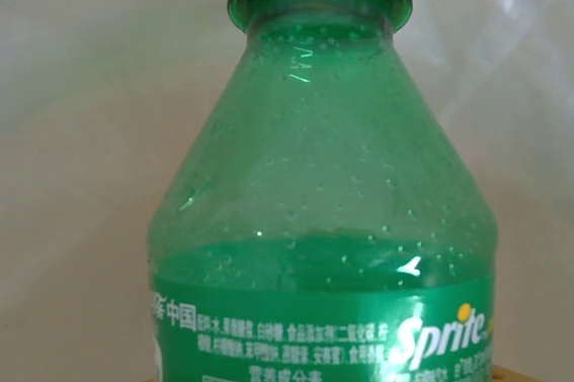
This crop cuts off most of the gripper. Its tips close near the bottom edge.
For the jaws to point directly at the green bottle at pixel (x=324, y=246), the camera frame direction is up.
